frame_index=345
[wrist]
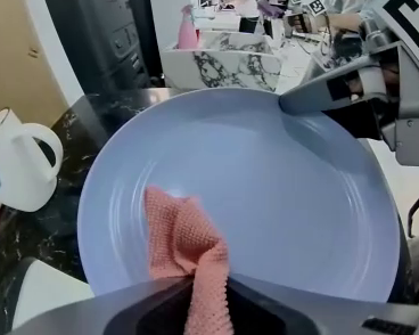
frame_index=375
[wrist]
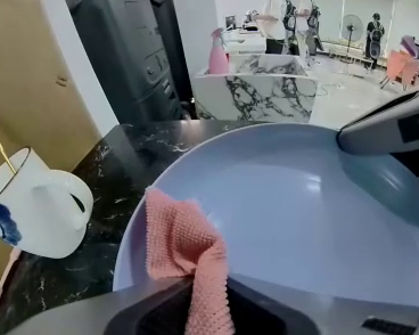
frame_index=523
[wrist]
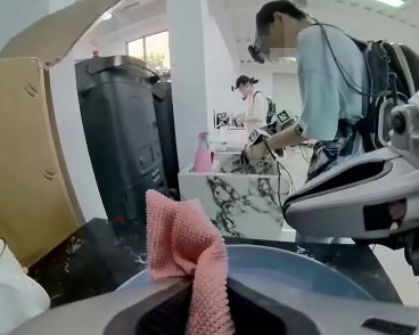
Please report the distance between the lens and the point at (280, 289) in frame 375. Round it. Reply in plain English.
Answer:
Somewhere near 7 cm.
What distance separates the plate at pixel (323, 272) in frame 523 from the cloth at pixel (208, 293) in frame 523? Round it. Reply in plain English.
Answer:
The distance is about 14 cm.
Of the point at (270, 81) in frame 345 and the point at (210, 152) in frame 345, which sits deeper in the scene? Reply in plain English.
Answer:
It's the point at (270, 81) in frame 345.
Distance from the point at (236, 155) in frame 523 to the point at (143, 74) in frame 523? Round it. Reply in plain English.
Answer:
69 cm or so.
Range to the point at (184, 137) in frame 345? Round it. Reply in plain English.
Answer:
Roughly 18 cm.
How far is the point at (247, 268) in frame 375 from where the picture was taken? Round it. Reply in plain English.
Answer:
Somewhere near 12 cm.
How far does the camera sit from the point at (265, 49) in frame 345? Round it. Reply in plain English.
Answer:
74 cm.
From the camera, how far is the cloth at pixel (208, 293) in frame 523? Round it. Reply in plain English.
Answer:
8 cm from the camera.
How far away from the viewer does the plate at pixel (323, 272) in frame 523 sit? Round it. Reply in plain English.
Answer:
That's 13 cm.
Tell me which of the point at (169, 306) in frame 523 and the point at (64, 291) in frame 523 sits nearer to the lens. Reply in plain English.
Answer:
The point at (169, 306) in frame 523 is the nearer one.
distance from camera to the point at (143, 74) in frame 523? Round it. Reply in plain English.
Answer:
It's about 85 cm away.
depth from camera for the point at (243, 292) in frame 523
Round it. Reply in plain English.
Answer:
It's roughly 7 cm from the lens.
